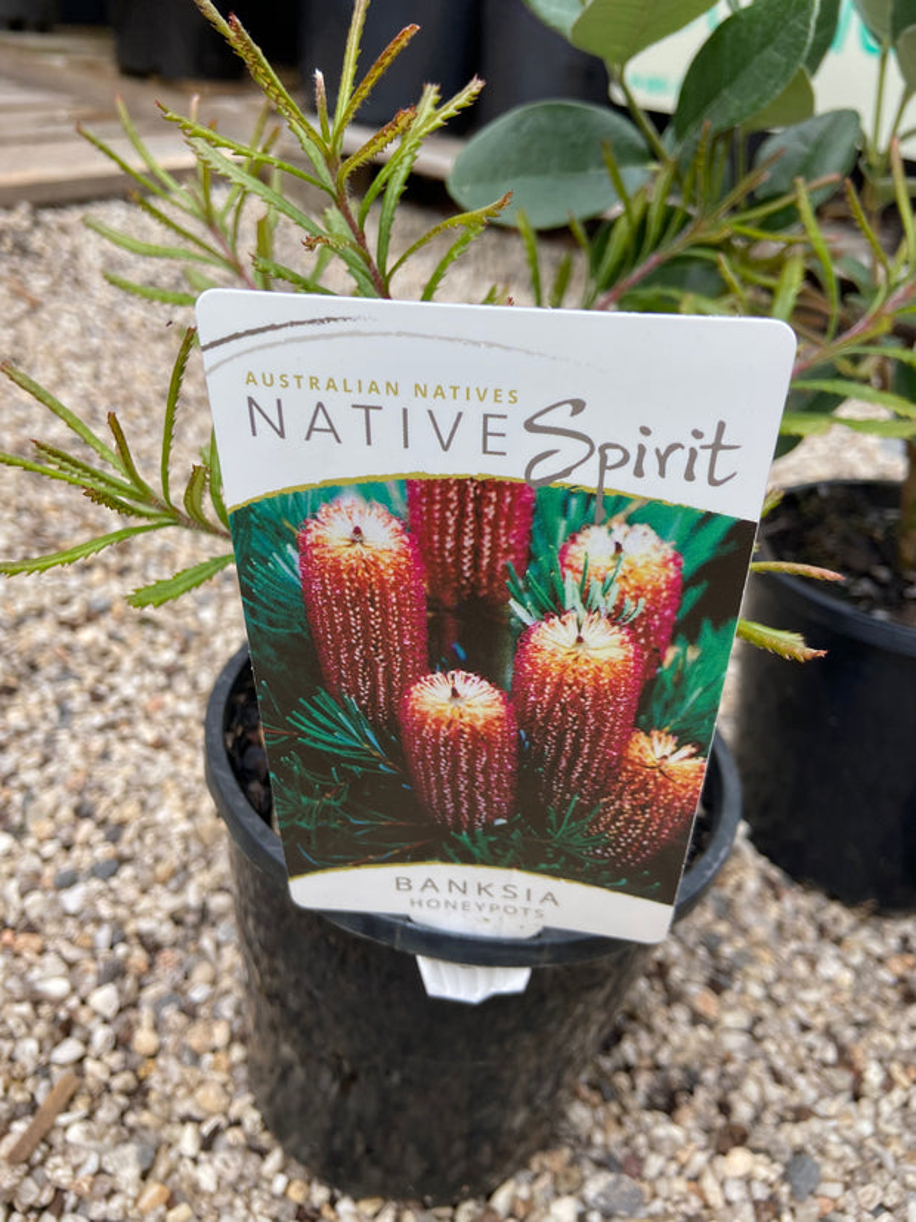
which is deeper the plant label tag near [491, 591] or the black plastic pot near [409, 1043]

The black plastic pot is the farther one.

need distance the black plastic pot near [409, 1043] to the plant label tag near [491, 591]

Around 157 mm.

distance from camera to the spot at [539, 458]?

It's roughly 305 mm from the lens.

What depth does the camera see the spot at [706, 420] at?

Close to 297 mm.

